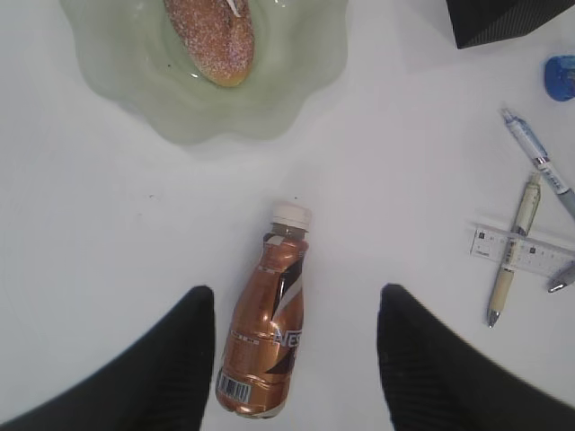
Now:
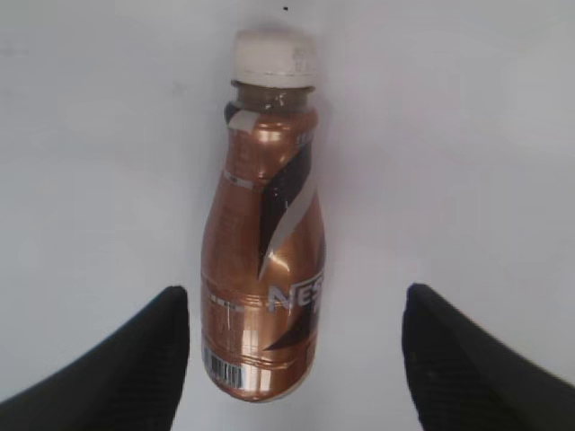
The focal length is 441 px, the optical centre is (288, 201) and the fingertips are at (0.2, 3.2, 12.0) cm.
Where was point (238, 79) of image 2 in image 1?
[274, 221]
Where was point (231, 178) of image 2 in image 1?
[263, 269]
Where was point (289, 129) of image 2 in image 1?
[296, 246]
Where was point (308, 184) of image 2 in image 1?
[299, 280]
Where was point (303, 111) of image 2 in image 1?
[302, 241]
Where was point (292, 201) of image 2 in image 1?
[291, 285]
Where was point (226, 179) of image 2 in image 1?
[260, 269]
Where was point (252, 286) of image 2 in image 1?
[266, 327]
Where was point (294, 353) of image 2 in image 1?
[280, 381]
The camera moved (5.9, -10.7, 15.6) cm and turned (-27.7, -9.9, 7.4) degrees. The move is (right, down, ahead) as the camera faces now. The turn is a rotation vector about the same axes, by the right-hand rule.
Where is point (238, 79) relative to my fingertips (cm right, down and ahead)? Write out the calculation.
In image 1: (274, 221)
Lens distortion: small
With the camera's turn undone = (274, 221) rotated by (27.7, 9.9, -7.4) degrees = (342, -10)
Parallax in x = 342 - 238 = 104 px
Pixels from centre = 342 - 288 = 54 px
Depth = (focal length · move right - pixels from centre · move ahead) / parallax = (441 · 5.9 - 54 · 15.6) / 104 = (2601.9 - 842.4) / 104 = 1759.5 / 104 = 16.9 cm
Right of the camera = (x - centre x) · depth / focal length = (238 - 288) · 16.9 / 441 = -1.9 cm
Down from the camera = (y - centre y) · depth / focal length = (79 - 201) · 16.9 / 441 = -4.7 cm
From the fingertips = (right, down, depth) - fingertips = (-1.9, -4.7, 16.9) - (0.2, 3.2, 12.0) = (-2.1, -7.9, 4.9) cm
Is that point where the fingertips would close? no
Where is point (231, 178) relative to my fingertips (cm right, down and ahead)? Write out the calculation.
In image 1: (263, 269)
Lens distortion: small
With the camera's turn undone = (263, 269) rotated by (27.7, 9.9, -7.4) degrees = (336, 47)
Parallax in y = 47 - 178 = -131 px
Pixels from centre = 47 - 201 = -154 px
Depth = (focal length · move down - pixels from centre · move ahead) / parallax = (441 · (-10.7) - (-154) · 15.6) / (-131) = (-4718.7 - (-2402.4)) / (-131) = -2316.3 / (-131) = 17.7 cm
Right of the camera = (x - centre x) · depth / focal length = (231 - 288) · 17.7 / 441 = -2.3 cm
Down from the camera = (y - centre y) · depth / focal length = (178 - 201) · 17.7 / 441 = -0.9 cm
From the fingertips = (right, down, depth) - fingertips = (-2.3, -0.9, 17.7) - (0.2, 3.2, 12.0) = (-2.5, -4.1, 5.7) cm
Is that point where the fingertips would close? no
